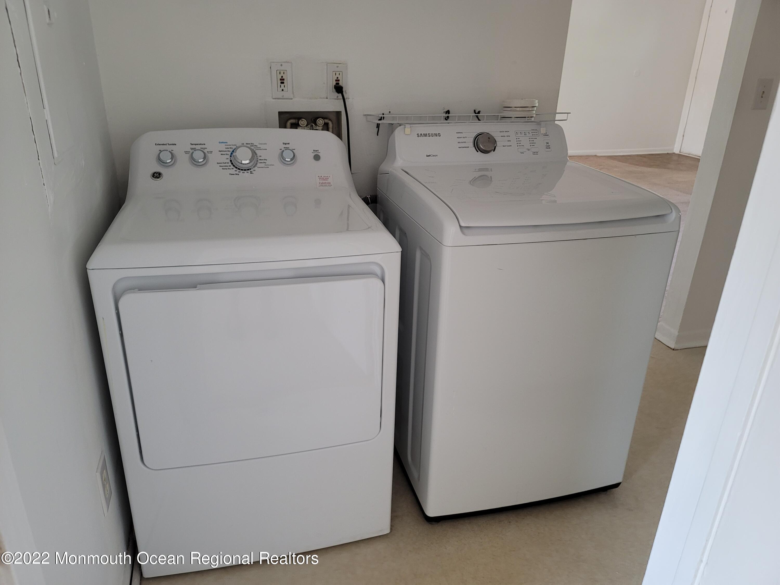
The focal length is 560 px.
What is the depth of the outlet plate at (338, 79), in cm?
193.2
